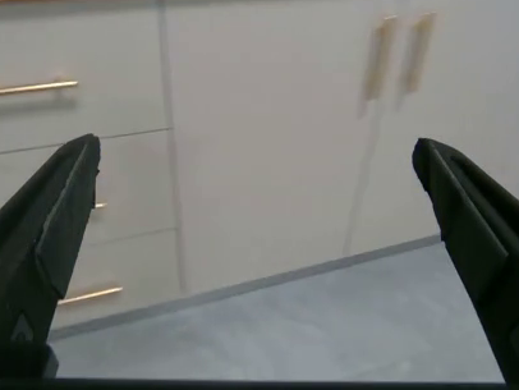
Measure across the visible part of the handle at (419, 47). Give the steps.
True span ~ 16.5 cm
Edges: (409, 93), (427, 13)
Span in pixels = sqrt((427 - 409)**2 + (93 - 13)**2) = 82 px
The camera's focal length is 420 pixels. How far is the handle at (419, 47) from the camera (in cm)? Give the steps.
Depth = focal length * true span / span in pixels = 420 * 16.5 / 82 = 84.5 cm
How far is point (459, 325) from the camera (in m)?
1.02
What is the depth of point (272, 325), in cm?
100.5
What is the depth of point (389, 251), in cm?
118.9
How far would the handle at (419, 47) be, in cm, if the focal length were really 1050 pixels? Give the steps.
Depth = focal length * true span / span in pixels = 1050 * 16.5 / 82 = 211.3 cm
